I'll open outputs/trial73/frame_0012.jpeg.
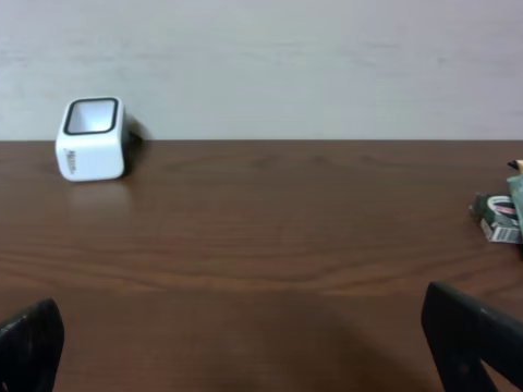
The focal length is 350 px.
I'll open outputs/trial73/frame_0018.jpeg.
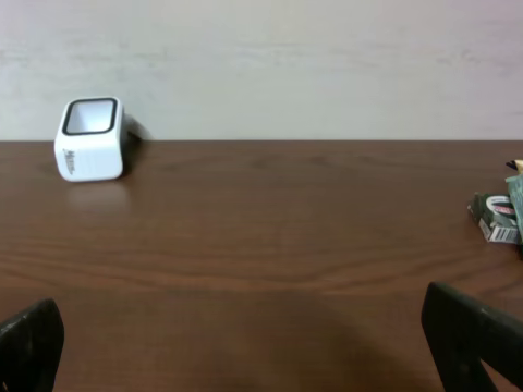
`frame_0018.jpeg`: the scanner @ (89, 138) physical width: 9.1 centimeters
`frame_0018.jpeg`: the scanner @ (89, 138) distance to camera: 46.7 centimeters
